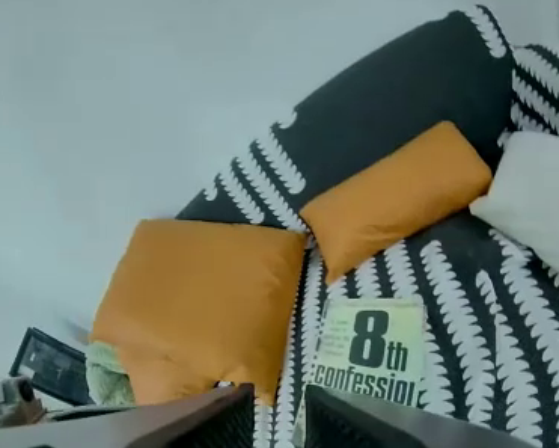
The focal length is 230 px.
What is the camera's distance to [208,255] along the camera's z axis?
0.51 meters

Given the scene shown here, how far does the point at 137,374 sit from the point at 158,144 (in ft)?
2.07

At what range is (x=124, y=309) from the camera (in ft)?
1.49

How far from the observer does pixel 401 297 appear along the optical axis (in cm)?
33.8

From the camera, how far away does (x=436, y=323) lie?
0.27 meters

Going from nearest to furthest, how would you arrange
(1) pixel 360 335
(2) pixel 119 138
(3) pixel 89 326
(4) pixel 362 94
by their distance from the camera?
(1) pixel 360 335, (4) pixel 362 94, (2) pixel 119 138, (3) pixel 89 326

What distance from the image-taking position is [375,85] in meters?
0.42

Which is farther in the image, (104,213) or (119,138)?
(104,213)

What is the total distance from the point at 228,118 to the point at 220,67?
0.12 m

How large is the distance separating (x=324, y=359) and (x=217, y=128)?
55.3 cm

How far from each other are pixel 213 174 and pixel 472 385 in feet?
2.25

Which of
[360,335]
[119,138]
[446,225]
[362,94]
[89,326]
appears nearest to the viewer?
[360,335]

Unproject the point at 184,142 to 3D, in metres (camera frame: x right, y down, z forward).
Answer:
(-0.241, -0.216, 0.567)

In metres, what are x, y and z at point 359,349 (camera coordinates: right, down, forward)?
(0.121, 0.182, 0.294)

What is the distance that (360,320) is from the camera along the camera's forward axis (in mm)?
322

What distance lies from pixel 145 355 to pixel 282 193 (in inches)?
21.16

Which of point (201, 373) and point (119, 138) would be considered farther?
point (119, 138)

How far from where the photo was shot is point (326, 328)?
354 mm

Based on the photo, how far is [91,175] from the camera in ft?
2.01

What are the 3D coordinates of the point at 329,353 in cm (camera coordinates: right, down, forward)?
(8.1, 20.5, 32.1)

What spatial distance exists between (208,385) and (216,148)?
59.7cm

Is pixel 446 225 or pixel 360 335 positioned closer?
pixel 360 335

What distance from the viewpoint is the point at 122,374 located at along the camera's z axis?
64.0cm
